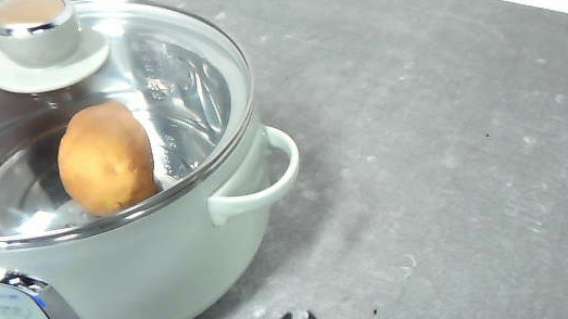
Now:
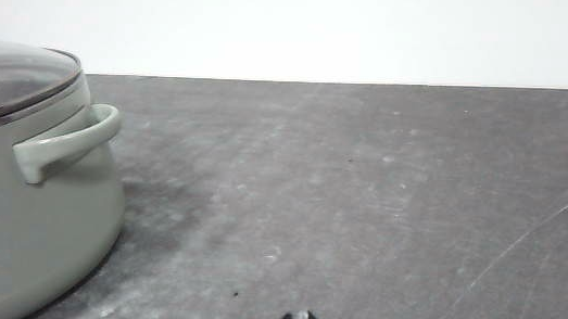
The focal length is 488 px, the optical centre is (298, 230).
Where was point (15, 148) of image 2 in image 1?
[209, 200]
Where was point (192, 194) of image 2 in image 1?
[322, 163]
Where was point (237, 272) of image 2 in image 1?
[375, 284]
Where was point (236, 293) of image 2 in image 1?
[374, 311]
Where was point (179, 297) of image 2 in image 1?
[323, 307]
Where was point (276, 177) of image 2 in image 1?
[407, 150]
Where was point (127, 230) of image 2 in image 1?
hidden
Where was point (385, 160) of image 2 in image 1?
[525, 140]
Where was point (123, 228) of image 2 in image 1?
hidden
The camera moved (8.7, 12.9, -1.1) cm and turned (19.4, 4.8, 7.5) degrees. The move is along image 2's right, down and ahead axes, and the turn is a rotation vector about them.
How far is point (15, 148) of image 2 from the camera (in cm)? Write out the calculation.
Same point in image 1: (209, 200)
Lens distortion: small
Corrected for the turn = (209, 200) rotated by (-19.4, -4.8, -7.5) degrees = (169, 385)
Shift in y = 385 − 148 = 237 px
Pixels from centre = 385 − 230 = 155 px
Depth = (focal length × move down − pixels from centre × move ahead) ÷ shift = (488 × 12.9 − 155 × (-1.1)) ÷ 237 = (6295.2 − (-170.5)) ÷ 237 = 6465.7 ÷ 237 = 27.3 cm
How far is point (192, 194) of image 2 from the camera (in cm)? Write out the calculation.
Same point in image 1: (322, 163)
Lens distortion: small
Corrected for the turn = (322, 163) rotated by (-19.4, -4.8, -7.5) degrees = (283, 330)
Shift in y = 330 − 194 = 136 px
Pixels from centre = 330 − 230 = 100 px
Depth = (focal length × move down − pixels from centre × move ahead) ÷ shift = (488 × 12.9 − 100 × (-1.1)) ÷ 136 = (6295.2 − (-110)) ÷ 136 = 6405.2 ÷ 136 = 47.1 cm
